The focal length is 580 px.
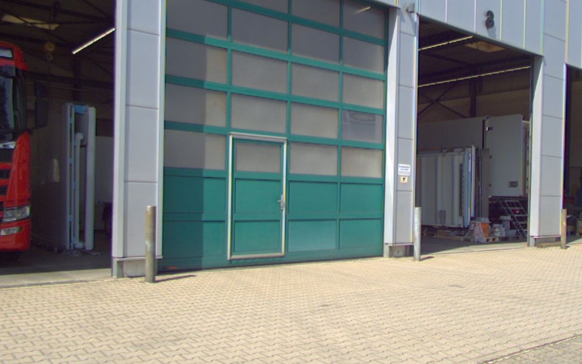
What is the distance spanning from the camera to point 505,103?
1143 inches

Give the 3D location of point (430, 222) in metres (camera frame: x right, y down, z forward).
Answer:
(4.30, 1.20, 17.54)

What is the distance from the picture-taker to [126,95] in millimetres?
8055

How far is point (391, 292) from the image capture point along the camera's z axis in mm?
7532

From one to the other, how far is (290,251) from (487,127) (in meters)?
10.8

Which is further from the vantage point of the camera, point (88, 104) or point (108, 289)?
point (88, 104)

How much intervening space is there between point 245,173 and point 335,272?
2.11 metres

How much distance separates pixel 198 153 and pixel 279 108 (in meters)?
1.66

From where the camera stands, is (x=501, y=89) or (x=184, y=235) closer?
(x=184, y=235)

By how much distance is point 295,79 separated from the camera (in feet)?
33.0

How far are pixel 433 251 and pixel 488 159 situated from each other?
6049 mm

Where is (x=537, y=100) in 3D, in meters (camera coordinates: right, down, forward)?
(6.27, -2.00, 14.37)

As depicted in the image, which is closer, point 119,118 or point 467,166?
point 119,118

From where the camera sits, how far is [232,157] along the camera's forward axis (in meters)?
9.27

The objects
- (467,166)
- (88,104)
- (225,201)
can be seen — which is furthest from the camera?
(467,166)

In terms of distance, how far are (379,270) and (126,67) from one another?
193 inches

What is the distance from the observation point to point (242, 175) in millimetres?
9379

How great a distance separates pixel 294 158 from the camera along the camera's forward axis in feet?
32.9

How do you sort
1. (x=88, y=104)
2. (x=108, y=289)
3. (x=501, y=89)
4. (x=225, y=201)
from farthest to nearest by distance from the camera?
(x=501, y=89)
(x=88, y=104)
(x=225, y=201)
(x=108, y=289)

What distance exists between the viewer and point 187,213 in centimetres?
882

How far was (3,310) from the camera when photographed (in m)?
6.02

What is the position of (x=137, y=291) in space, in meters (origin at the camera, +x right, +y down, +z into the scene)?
(-1.87, 1.29, 7.16)

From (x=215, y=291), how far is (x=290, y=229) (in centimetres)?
285
